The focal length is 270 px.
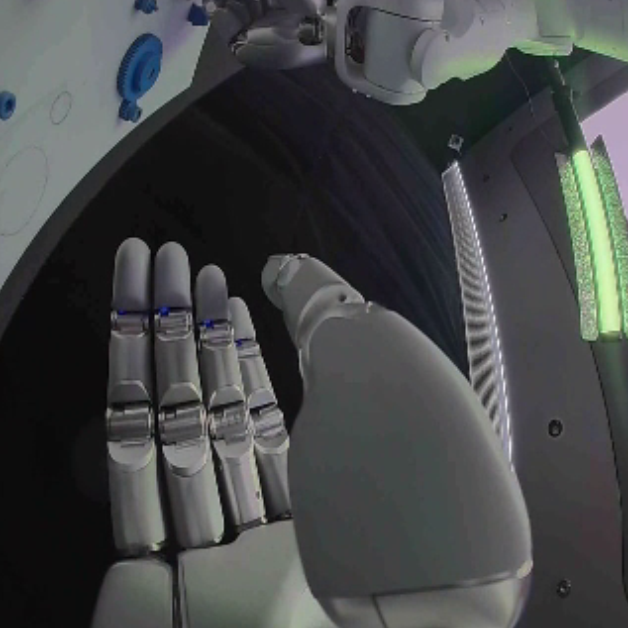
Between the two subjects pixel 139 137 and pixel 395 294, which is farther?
pixel 395 294

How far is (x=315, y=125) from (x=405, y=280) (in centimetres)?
77.6

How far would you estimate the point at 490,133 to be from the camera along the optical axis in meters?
2.368

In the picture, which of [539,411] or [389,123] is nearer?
[539,411]

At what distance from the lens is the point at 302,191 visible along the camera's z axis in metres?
0.983

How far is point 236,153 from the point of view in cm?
80.5

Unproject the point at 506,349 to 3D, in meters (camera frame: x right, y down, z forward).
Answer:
(1.178, 0.139, 1.381)

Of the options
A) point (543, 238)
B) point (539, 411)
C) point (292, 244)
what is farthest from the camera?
point (543, 238)

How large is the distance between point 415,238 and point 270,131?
100.5 cm

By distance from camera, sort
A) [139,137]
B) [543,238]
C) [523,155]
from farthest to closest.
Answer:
[523,155] → [543,238] → [139,137]

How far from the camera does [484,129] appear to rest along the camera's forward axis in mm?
2396

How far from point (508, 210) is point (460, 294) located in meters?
0.734

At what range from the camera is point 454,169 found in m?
2.703

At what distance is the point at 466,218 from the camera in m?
2.193

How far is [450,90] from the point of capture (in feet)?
7.359

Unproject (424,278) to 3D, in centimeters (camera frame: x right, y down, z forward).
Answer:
(63.7, -17.6, 146.6)

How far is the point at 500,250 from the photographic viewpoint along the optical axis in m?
1.734

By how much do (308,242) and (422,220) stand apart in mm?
1248

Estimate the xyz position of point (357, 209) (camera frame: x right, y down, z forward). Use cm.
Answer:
(20.1, -39.6, 121.6)

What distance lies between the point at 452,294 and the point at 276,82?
1.503 m

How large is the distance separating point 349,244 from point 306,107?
71.0cm

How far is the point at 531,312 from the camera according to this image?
4.339 feet

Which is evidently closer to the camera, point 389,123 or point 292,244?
point 292,244
